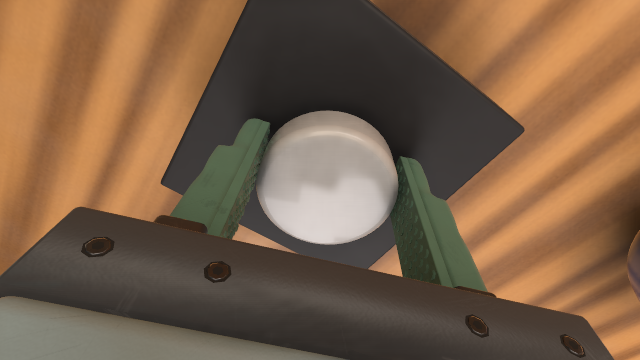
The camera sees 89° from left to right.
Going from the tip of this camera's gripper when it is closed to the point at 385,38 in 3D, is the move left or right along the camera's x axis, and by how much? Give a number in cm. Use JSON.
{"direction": "right", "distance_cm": 2.1}

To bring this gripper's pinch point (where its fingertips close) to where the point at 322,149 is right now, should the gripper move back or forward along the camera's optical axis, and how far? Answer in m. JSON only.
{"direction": "back", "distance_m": 0.029}

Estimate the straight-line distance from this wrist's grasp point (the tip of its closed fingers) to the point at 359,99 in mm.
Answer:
29

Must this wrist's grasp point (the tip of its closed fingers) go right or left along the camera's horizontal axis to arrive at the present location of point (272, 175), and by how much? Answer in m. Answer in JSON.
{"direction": "left", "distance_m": 0.024}

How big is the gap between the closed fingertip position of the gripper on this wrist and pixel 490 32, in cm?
11.7

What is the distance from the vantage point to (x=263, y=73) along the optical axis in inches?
5.45

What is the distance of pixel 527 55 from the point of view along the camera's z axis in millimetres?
186

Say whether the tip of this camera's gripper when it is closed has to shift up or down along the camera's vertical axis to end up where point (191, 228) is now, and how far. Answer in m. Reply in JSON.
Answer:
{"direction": "down", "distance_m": 0.022}

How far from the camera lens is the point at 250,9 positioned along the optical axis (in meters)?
0.125

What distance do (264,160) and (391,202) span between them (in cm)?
5.5

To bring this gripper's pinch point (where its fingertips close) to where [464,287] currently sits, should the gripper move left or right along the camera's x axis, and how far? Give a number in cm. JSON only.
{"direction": "right", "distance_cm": 3.4}

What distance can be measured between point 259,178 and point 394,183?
0.055 meters

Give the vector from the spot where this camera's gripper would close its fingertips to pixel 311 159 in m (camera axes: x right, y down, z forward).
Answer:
(-0.008, 0.003, -0.027)

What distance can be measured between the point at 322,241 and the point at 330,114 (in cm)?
5.8

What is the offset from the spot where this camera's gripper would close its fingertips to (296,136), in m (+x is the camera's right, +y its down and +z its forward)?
(-0.014, -0.006, -0.030)

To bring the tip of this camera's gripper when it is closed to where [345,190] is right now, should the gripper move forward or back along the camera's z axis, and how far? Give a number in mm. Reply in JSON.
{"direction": "back", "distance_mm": 19}

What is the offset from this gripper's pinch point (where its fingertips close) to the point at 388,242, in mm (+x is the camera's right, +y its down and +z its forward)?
(35, 47, 36)

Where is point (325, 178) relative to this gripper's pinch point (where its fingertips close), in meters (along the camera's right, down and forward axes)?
(-0.003, 0.010, -0.022)

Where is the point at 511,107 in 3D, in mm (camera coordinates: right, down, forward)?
(119, -45, 202)

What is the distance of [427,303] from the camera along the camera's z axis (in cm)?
6.5
